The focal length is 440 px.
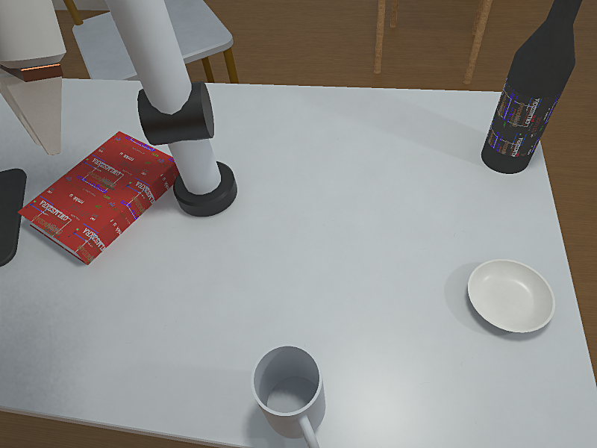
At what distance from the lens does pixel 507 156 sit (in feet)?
2.294

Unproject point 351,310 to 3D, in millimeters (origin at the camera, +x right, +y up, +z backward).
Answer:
(73, -118, -605)

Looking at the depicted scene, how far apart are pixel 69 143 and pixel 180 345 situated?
0.506 metres

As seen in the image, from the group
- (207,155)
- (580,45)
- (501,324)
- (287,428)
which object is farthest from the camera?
(580,45)

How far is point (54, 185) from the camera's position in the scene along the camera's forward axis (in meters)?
0.745

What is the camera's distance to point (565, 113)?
1.703 meters

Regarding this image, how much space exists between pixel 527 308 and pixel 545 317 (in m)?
0.025

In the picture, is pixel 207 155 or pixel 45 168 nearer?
pixel 207 155

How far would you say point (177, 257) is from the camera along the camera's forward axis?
68.1 cm

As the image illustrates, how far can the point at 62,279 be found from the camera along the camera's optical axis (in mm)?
673

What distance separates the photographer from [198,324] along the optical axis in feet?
2.003

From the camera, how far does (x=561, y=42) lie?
0.558 metres

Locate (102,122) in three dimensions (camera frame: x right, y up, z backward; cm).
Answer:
(-39.5, 20.4, -89.3)

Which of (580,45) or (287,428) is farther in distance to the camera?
(580,45)

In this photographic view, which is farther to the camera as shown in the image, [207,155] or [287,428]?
[207,155]

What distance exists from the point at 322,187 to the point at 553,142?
126.7cm

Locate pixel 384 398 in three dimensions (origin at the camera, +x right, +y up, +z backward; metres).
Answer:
(0.104, -0.209, -0.533)

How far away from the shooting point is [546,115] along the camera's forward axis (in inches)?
24.97

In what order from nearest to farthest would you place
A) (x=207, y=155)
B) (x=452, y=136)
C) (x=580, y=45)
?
(x=207, y=155)
(x=452, y=136)
(x=580, y=45)

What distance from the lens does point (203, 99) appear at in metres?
0.591

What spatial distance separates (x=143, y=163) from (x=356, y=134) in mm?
380

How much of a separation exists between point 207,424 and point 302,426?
153 mm

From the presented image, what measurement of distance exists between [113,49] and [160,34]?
3.352 feet
